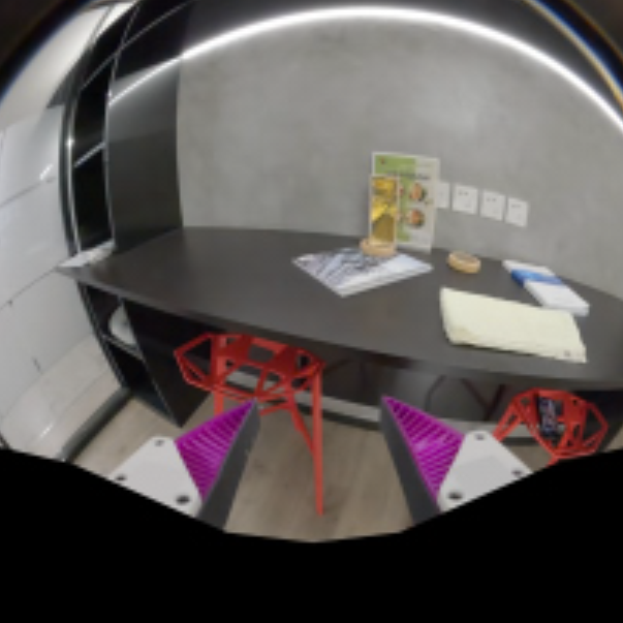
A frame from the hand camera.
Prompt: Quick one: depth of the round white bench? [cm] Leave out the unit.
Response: no round white bench visible

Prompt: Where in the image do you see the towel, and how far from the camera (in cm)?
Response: (506, 323), 41.9 cm

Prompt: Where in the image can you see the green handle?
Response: no green handle in view

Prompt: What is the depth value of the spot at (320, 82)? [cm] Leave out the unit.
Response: 69.1

